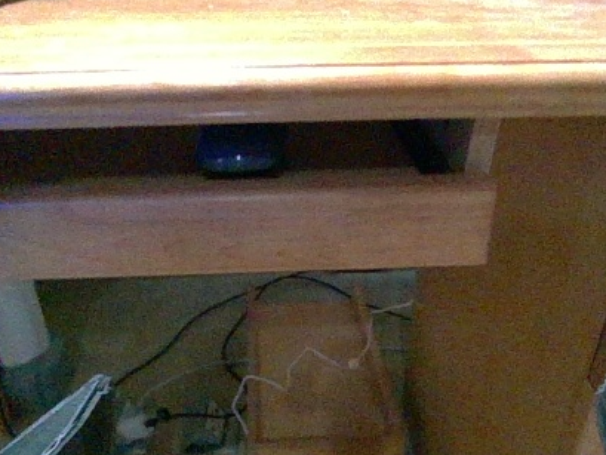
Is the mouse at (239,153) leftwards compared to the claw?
yes
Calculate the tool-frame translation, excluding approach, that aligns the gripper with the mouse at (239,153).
1.7 inches to the left and 1.4 inches down
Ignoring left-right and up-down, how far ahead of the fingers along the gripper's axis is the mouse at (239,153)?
8.9 inches
